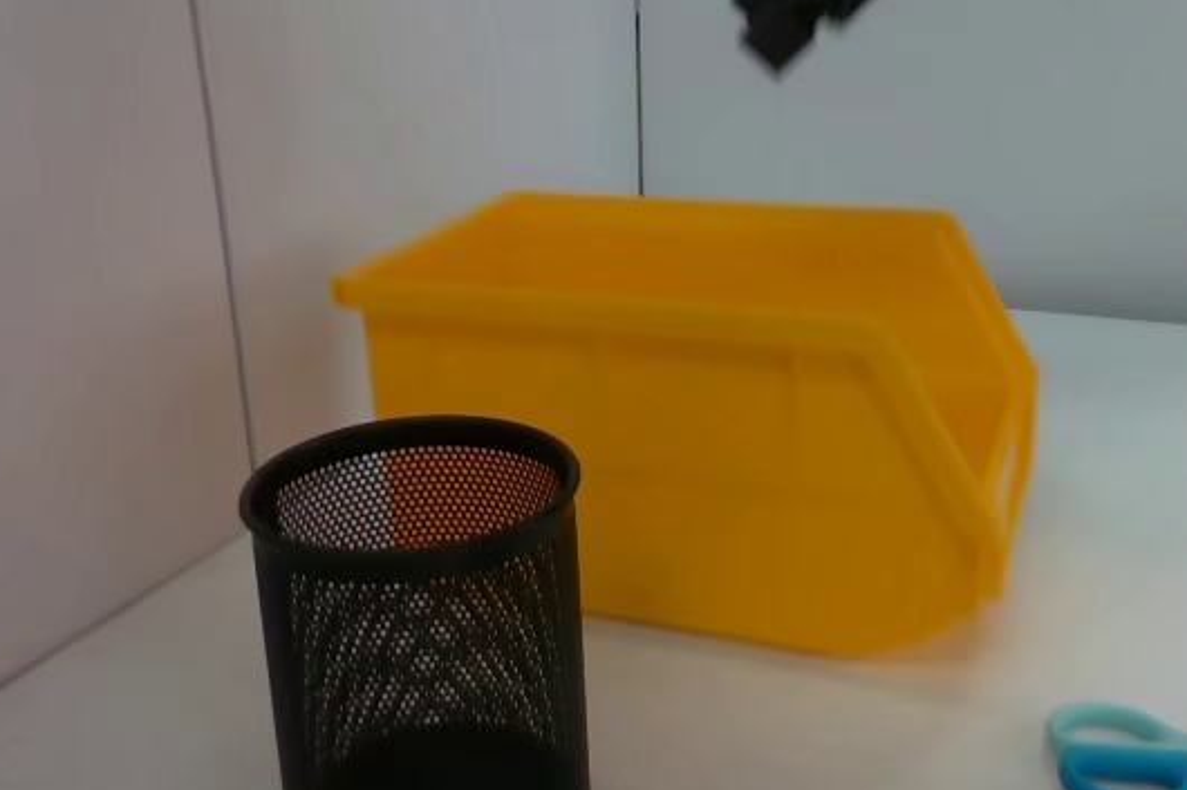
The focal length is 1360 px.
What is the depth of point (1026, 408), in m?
0.486
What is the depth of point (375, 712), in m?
0.313
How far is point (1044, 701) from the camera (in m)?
0.415
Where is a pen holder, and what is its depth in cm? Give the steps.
Position in the image: (419, 638)
Edges: (268, 653), (581, 642)
Size in pixels = sqrt((581 - 268)^2 + (653 - 642)^2) = 313 px
Actual size ≈ 7.6 cm
Depth = focal length * actual size / size in pixels = 1360 * 7.6 / 313 = 33.0 cm
